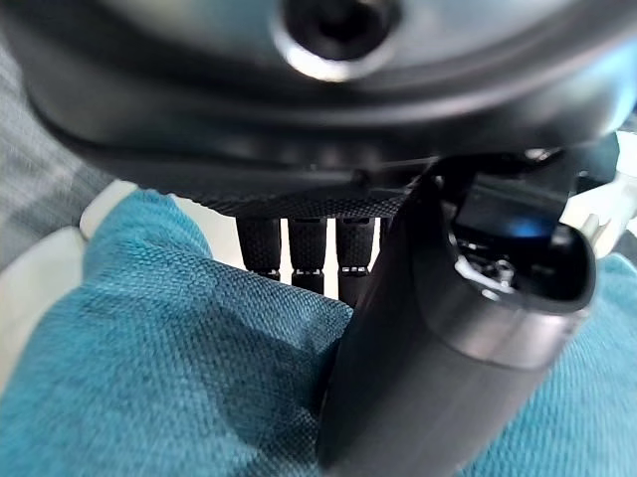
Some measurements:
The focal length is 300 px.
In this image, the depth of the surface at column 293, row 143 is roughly 55 millimetres.
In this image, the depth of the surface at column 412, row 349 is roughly 61 millimetres.
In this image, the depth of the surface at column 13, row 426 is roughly 79 millimetres.
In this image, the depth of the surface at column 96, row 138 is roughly 55 millimetres.
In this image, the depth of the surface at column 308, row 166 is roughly 61 millimetres.
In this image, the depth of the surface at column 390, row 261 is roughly 70 millimetres.
